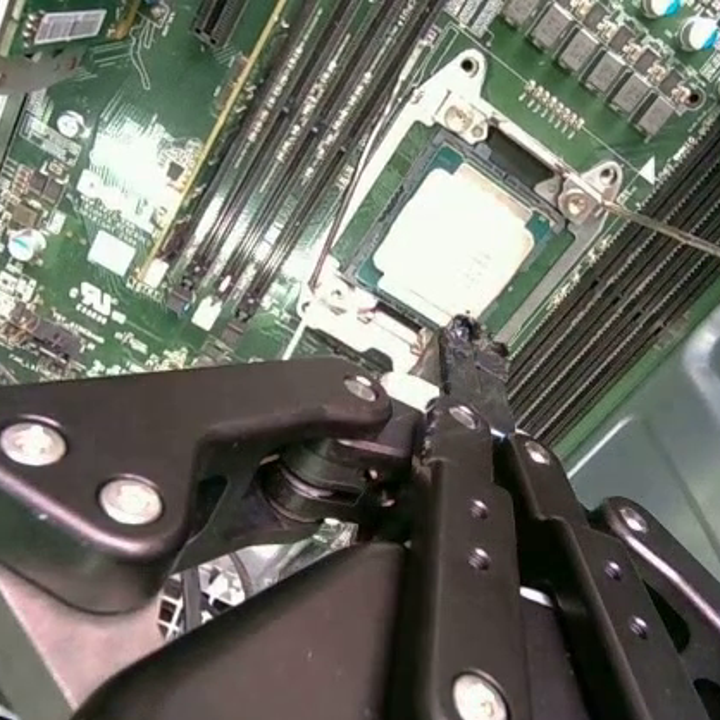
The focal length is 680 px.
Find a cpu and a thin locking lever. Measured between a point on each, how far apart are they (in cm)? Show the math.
Cpu: pixel (452, 240), depth ≈ 22.2 cm
Thin locking lever: pixel (682, 236), depth ≈ 22.6 cm
Difference in the image plane ≈ 7.7 cm
Depth difference = 22.6 - 22.2 = 0.4 cm
Total distance = √(difference in the image plane² + depth difference²) = √(7.7² + 0.4²) = 7.7 cm
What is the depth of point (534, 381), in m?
0.26
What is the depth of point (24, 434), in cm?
6.9
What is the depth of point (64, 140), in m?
0.21
